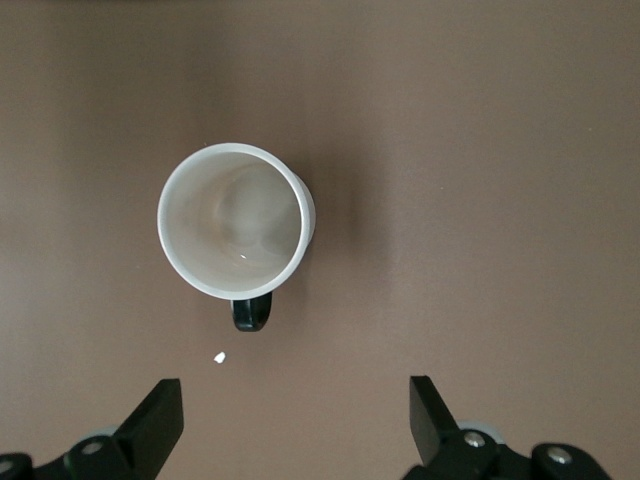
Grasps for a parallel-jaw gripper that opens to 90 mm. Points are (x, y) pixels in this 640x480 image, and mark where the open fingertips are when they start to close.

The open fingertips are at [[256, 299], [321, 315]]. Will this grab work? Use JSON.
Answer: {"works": false, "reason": "finger_hits_object"}

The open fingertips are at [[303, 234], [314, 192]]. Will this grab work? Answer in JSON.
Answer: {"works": false, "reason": "too_narrow"}

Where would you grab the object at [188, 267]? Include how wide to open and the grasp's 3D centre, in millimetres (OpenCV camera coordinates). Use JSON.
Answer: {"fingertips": [[230, 134], [238, 178]], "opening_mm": 30, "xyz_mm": [-59, -57, 259]}

